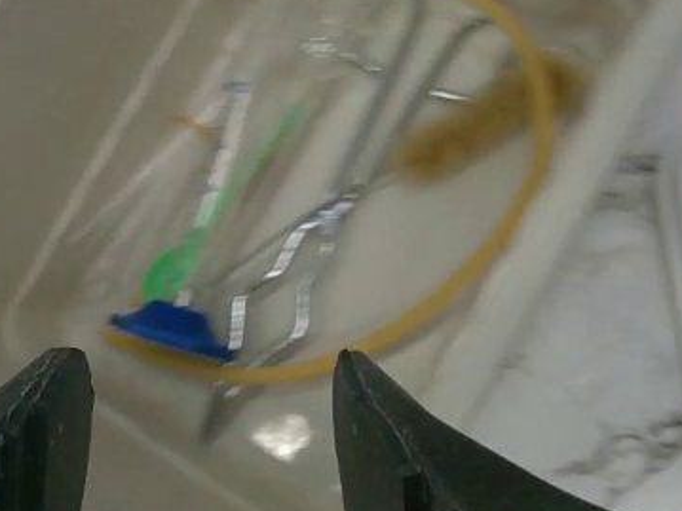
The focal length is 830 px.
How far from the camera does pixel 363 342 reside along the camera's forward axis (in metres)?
0.368

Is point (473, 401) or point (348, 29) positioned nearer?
point (473, 401)

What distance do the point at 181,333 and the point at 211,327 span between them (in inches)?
0.74

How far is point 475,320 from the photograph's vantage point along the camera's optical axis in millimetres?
231

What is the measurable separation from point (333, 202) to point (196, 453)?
0.432 feet

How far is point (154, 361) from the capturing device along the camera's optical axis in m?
0.379

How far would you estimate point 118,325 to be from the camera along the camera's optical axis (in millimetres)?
346

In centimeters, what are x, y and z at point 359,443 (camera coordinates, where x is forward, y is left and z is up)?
(11.3, -0.2, -2.6)

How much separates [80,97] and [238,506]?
0.611 ft

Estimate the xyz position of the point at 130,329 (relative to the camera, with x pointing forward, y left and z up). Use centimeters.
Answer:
(34.4, 9.0, -3.2)

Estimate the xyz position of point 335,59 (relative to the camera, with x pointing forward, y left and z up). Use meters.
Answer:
(0.399, 0.004, 0.094)

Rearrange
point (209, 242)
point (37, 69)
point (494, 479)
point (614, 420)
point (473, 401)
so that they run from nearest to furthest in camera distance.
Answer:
point (494, 479) → point (473, 401) → point (37, 69) → point (614, 420) → point (209, 242)

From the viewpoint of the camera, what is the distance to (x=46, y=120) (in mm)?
324

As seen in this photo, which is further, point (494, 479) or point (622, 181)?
point (622, 181)

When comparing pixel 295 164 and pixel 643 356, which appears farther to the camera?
pixel 295 164

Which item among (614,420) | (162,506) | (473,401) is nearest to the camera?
(473,401)

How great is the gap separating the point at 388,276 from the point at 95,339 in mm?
143

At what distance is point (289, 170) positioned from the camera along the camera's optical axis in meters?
0.391

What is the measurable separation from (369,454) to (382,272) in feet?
0.891

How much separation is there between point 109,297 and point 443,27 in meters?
0.202

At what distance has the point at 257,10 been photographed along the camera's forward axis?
39.6 cm

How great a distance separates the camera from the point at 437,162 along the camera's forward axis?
376 millimetres

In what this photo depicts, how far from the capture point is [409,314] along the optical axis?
36.9 cm
